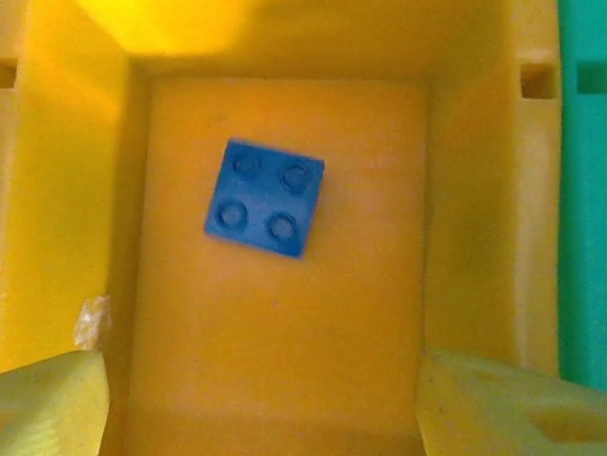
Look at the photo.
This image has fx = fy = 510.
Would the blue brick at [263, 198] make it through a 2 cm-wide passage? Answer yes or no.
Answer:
no
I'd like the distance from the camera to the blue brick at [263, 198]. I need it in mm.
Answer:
roughly 157 mm
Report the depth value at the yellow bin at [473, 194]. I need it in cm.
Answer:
roughly 12.3 cm
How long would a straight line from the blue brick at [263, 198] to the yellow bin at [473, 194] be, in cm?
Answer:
roughly 6.1 cm
